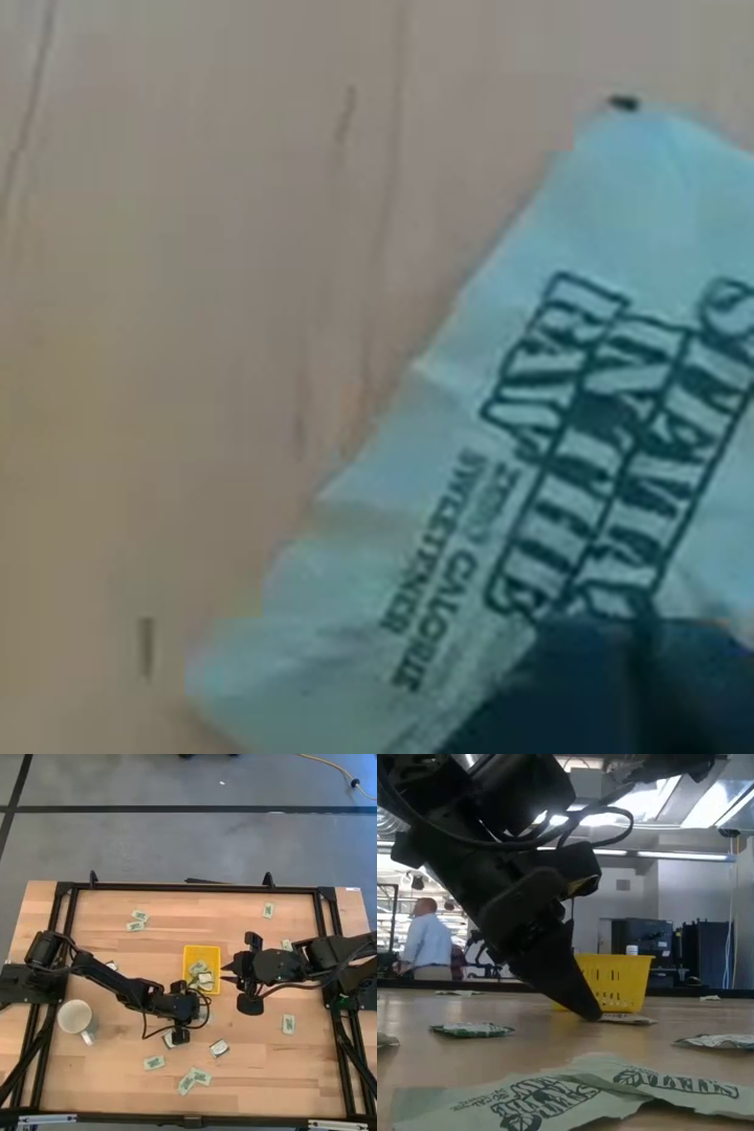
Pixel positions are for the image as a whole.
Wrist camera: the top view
[request] Report the depth value at the point at x=708, y=255. Answer in cm. Format: JSON
[reply] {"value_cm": 12.5}
[request] What is the depth value of the point at x=95, y=230, in cm? Format: JSON
[reply] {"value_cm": 12.6}
[request] What's the camera's distance to the point at x=751, y=450, in cm? Format: JSON
[reply] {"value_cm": 11.9}
